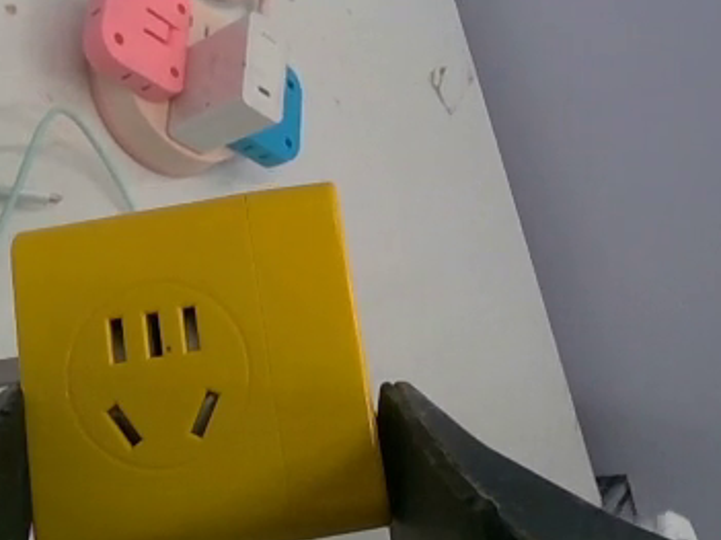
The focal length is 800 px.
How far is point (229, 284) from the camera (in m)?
0.131
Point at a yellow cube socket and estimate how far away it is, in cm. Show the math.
Position in the image: (194, 364)
Endpoints: (25, 404), (360, 354)
Span in pixels = √((360 − 25)² + (404 − 354)²) = 339 px
True span ≈ 5.5 cm
Depth = focal length × true span ÷ span in pixels = 800 × 5.5 ÷ 339 = 13.0 cm
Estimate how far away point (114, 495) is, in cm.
12.8
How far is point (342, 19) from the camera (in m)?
0.630
